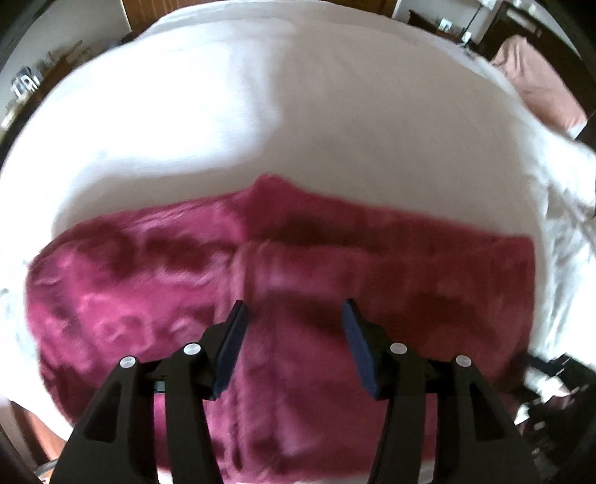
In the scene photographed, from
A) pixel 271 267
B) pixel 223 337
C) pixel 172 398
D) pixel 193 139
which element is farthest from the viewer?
pixel 193 139

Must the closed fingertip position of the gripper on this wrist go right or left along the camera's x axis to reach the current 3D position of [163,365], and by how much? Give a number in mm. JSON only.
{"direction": "left", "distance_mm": 51}

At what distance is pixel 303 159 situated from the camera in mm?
208

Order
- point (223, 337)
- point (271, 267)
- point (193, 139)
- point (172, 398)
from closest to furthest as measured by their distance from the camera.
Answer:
point (172, 398)
point (223, 337)
point (271, 267)
point (193, 139)

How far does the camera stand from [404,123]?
22.1cm

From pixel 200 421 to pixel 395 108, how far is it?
0.313m

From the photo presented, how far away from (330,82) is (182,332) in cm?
29.1

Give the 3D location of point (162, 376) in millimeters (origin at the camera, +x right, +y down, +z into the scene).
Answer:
(-48, 47, 62)

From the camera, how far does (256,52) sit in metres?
0.217

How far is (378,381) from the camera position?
0.216 feet

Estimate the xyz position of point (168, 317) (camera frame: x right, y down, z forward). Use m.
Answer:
(-0.088, 0.049, 0.134)

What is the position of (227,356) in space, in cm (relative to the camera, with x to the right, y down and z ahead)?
(-2.8, 4.4, 8.0)

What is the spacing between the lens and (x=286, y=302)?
131 millimetres

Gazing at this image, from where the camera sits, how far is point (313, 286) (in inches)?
5.14

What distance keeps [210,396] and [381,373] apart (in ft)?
0.197

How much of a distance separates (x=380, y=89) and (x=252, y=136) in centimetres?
17.5

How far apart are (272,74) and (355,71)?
0.350ft

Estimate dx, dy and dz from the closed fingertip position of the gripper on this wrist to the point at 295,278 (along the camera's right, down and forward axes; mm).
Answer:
(0, -16, 0)

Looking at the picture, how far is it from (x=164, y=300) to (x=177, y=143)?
16.9 cm

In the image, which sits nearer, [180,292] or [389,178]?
[180,292]

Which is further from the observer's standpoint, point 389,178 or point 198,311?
point 389,178

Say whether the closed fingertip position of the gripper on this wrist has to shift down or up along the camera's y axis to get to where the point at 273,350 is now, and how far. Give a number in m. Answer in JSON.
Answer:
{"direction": "down", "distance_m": 0.028}

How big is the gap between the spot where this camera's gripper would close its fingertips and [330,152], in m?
0.152

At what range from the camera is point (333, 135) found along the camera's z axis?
0.212m

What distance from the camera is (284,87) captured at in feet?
0.706

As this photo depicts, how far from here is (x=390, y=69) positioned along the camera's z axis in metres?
0.232

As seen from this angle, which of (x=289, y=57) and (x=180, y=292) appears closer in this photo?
(x=180, y=292)
